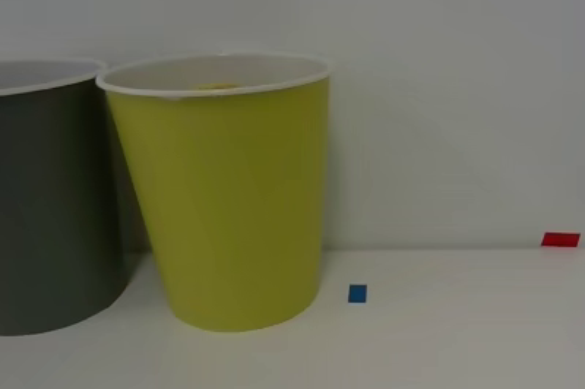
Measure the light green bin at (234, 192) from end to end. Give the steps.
Real size ≈ 28.3 cm
Edge pixels: (214, 56), (214, 331)
Size in pixels = 331 − 56 = 275 px
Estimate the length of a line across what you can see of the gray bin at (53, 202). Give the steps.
Real size ≈ 27.2 cm
Edge pixels: (64, 60), (64, 326)
Size in pixels = 326 − 60 = 266 px
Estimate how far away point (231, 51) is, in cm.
60.3
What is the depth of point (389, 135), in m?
0.65
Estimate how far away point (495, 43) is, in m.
0.60
